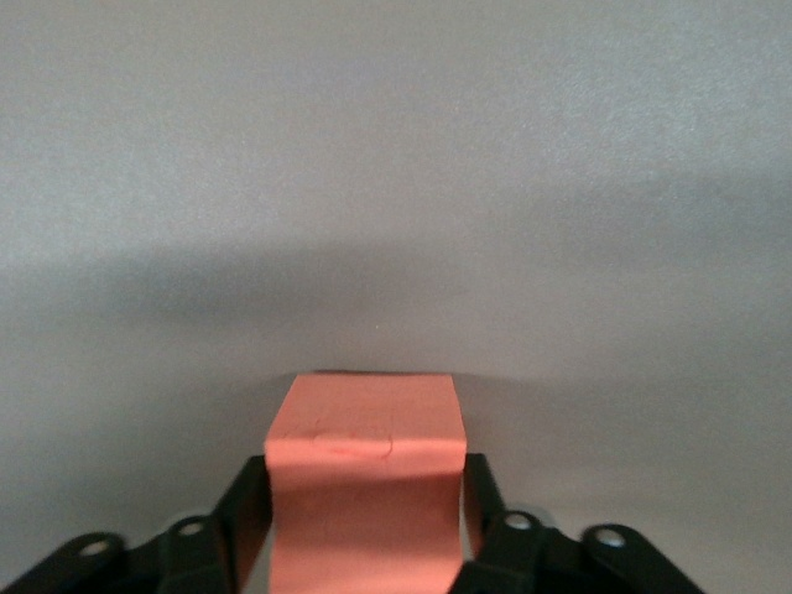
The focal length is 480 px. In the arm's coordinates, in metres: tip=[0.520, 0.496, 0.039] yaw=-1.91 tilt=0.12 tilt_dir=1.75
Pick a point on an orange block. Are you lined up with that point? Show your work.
Orange block: at (366, 496)
Where the gripper would land: (367, 473)
Gap right in the image ≈ 0.003 m
Gap up in the image ≈ 0.004 m
Image right, in the arm's axes = (cos(yaw), sin(yaw)) = (cos(-1.91), sin(-1.91)) = (-0.333, -0.943)
Image up, in the arm's axes = (-sin(yaw), cos(yaw)) = (0.943, -0.333)
Move = gap right × image right + gap up × image up = 0.003 × (-0.333, -0.943) + 0.004 × (0.943, -0.333) = (0.003, -0.004) m
New position = tip + move = (0.520, 0.496) + (0.003, -0.004) = (0.523, 0.492) m
Length of the move = √(0.003² + (-0.004)²) = 0.005 m
Lined up (within 0.02 m)? 0.005 < 0.02, so yes
